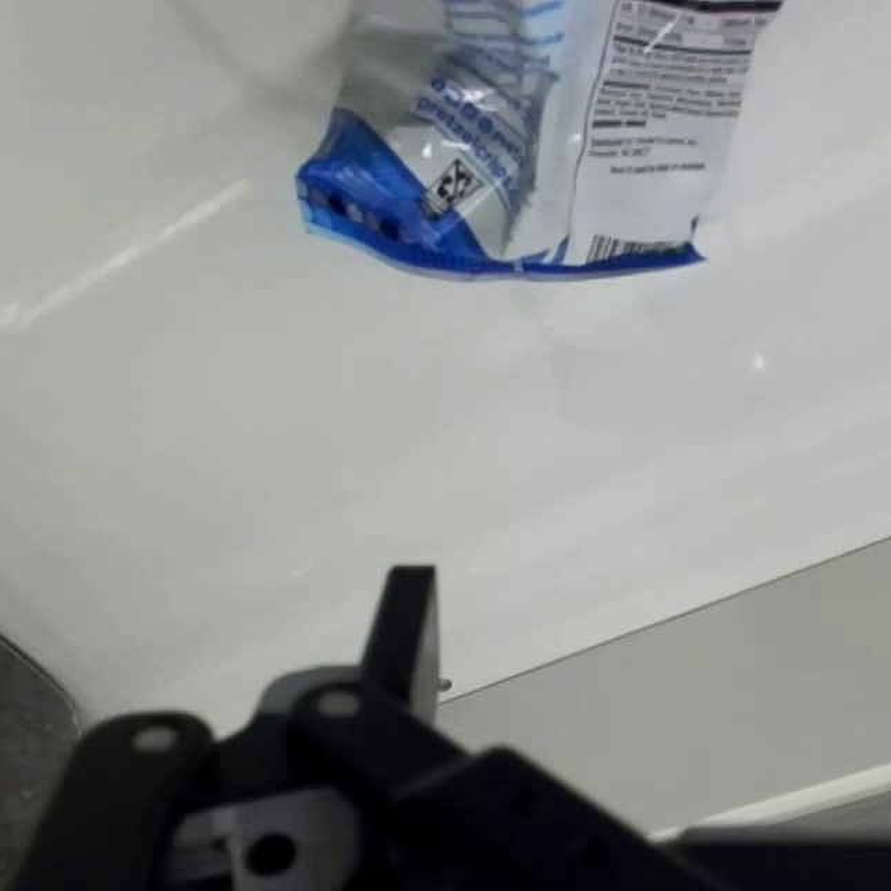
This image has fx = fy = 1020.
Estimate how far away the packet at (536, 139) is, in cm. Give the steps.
Physical size ≈ 10.8 cm
Edge pixels: (322, 139), (731, 139)
Size in pixels = 731 − 322 = 409 px
Depth = focal length × physical size / size in pixels = 1020 × 10.8 / 409 = 26.9 cm
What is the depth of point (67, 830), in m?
0.094
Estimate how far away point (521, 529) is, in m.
0.432
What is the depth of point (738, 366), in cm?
37.3
